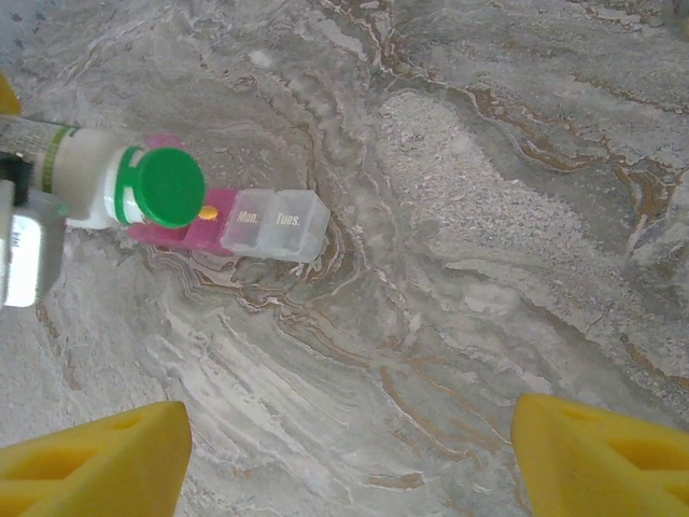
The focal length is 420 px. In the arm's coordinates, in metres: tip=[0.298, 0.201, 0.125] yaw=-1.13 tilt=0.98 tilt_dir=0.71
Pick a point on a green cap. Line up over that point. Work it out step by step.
Green cap: pixel (166, 182)
Going straight down, the gripper lands at: (445, 447)
Offset right in the image: about -0.108 m
Offset up in the image: about 0.121 m
Image right, in the arm's axes = (cos(yaw), sin(yaw)) = (cos(-1.13), sin(-1.13)) = (0.427, -0.904)
Image up, in the arm's axes = (-sin(yaw), cos(yaw)) = (0.904, 0.427)
Move = offset right * image right + offset up * image up = -0.108 * (0.427, -0.904) + 0.121 * (0.904, 0.427) = (0.063, 0.149) m
Goal = tip + move = (0.298, 0.201) + (0.063, 0.149) = (0.361, 0.350) m
Distance to move = sqrt(0.063^2 + 0.149^2) = 0.162 m
Lined up before moving (within 0.02 m)? 0.162 >= 0.02, so no
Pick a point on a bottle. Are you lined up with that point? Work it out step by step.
Bottle: pixel (109, 182)
Going straight down, the gripper lands at: (445, 447)
Offset right in the image: about -0.126 m
Offset up in the image: about 0.115 m
Image right, in the arm's axes = (cos(yaw), sin(yaw)) = (cos(-1.13), sin(-1.13)) = (0.427, -0.904)
Image up, in the arm's axes = (-sin(yaw), cos(yaw)) = (0.904, 0.427)
Move = offset right * image right + offset up * image up = -0.126 * (0.427, -0.904) + 0.115 * (0.904, 0.427) = (0.050, 0.163) m
Goal = tip + move = (0.298, 0.201) + (0.050, 0.163) = (0.348, 0.364) m
Distance to move = sqrt(0.050^2 + 0.163^2) = 0.170 m
Lined up (within 0.02 m)? 0.170 >= 0.02, so no
